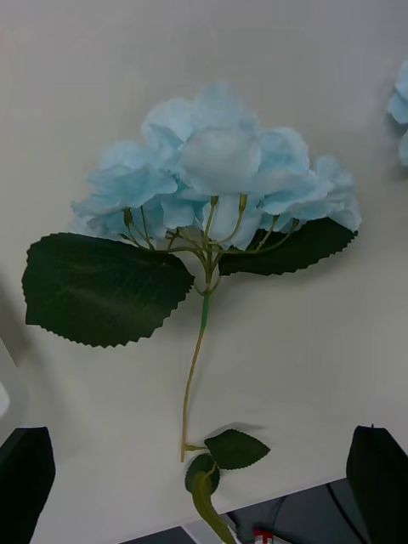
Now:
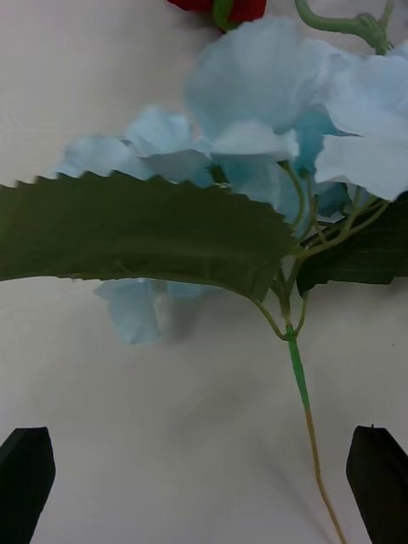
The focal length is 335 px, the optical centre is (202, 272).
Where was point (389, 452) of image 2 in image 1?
on the gripper
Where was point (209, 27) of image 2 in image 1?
out of view
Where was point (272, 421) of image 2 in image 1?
out of view
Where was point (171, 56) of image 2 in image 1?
out of view
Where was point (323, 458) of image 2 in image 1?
out of view
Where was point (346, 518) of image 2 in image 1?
out of view
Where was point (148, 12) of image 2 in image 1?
out of view
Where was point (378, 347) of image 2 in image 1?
out of view
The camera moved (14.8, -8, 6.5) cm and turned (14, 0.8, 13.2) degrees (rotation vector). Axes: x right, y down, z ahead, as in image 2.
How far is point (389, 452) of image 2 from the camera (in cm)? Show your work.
Same point in image 1: it moves with the camera, so can't triangulate
Depth ~ 8.3 cm
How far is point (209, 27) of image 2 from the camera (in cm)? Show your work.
Same point in image 1: out of view, so can't triangulate
Depth ~ 20.6 cm
